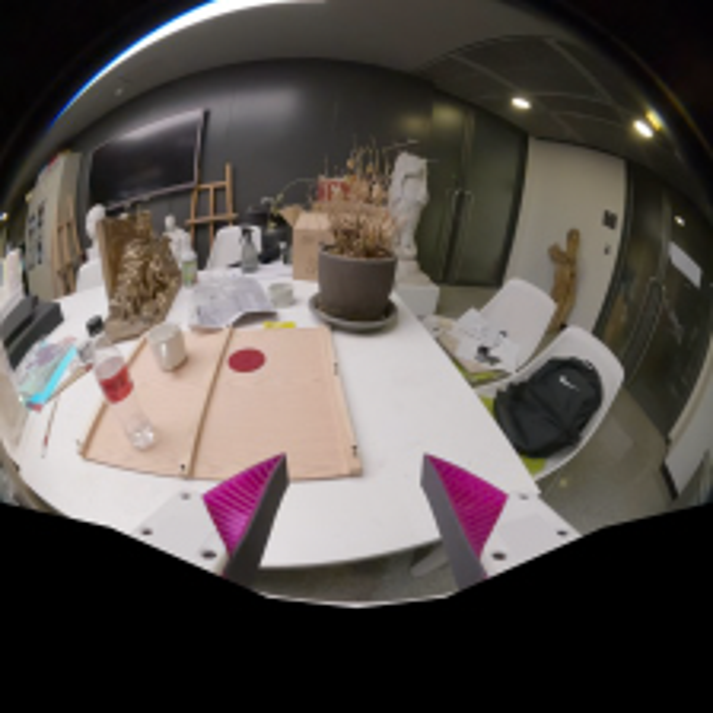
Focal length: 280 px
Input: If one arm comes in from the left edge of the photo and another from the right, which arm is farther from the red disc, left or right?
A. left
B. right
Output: B.
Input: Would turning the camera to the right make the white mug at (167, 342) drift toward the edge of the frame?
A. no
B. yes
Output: B.
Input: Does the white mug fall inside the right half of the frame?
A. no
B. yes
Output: A.
